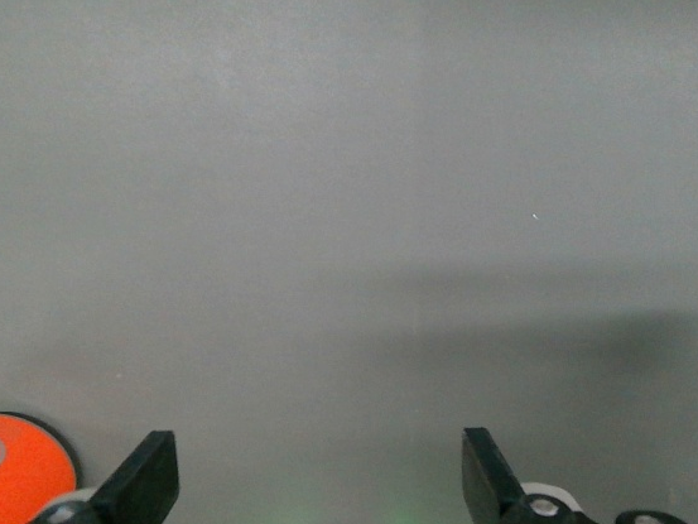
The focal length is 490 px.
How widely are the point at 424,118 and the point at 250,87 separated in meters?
0.19

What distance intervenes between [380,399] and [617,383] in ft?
1.00

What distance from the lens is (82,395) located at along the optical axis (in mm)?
628

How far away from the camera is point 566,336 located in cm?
60.0

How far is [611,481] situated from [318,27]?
0.68 metres

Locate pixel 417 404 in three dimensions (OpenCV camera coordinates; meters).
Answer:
(0.088, 0.184, 0.625)

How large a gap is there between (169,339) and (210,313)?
6.3 cm

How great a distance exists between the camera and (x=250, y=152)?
0.55m

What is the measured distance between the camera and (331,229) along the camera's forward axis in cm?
57.2

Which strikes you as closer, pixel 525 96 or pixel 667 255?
pixel 525 96

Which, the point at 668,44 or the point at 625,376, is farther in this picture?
the point at 625,376

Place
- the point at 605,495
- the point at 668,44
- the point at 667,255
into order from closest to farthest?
the point at 668,44 → the point at 667,255 → the point at 605,495

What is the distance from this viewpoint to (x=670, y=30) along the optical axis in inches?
20.36

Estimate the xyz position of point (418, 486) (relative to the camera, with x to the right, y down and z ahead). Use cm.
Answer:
(9.5, 30.7, 65.6)

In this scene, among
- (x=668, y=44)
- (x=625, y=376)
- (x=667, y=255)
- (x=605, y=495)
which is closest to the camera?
(x=668, y=44)

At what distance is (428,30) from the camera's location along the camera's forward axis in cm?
52.0

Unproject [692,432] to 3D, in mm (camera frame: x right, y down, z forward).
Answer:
(452, 224, 629)

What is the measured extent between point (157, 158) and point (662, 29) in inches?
22.18

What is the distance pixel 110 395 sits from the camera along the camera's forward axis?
0.63 meters

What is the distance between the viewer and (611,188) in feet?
1.83

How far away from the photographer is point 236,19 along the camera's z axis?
52.0 centimetres

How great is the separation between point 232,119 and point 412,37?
212 millimetres

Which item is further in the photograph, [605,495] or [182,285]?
[605,495]
